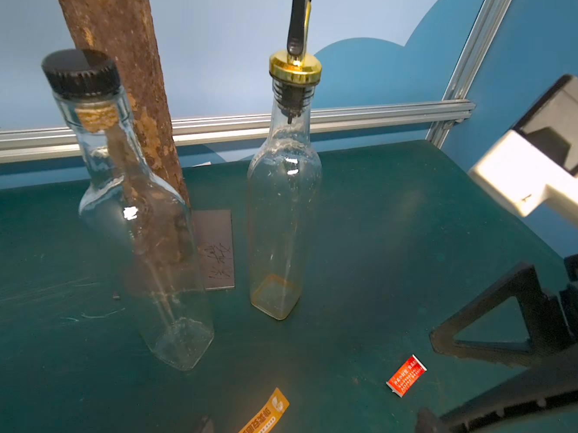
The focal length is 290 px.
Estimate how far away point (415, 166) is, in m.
0.626
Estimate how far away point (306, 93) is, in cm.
20.0
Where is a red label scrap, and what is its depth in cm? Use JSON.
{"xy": [404, 377], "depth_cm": 33.8}
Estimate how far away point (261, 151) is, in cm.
23.2
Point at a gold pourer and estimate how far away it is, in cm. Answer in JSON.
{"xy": [294, 68], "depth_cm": 18.6}
